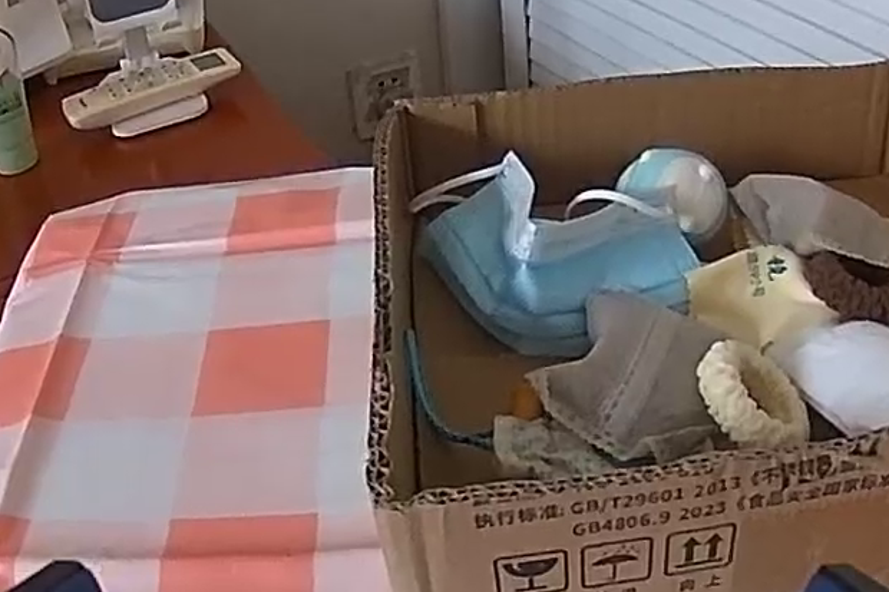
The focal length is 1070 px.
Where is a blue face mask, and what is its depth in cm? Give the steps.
Pixel: (524, 278)
Edges: (456, 295), (649, 206)
Apparent span = √((649 - 456)² + (295 - 206)²) = 213 px
Physical span ≈ 8.3 cm
Depth = focal length · physical span / apparent span = 1070 · 8.3 / 213 = 41.7 cm
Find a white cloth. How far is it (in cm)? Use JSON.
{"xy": [866, 374], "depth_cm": 34.6}
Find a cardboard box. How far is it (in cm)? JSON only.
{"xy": [501, 569], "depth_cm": 29.2}
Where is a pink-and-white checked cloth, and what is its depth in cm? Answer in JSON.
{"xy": [165, 420], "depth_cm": 42.7}
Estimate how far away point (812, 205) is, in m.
0.415
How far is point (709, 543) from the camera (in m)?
0.293
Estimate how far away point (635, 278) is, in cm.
41.0
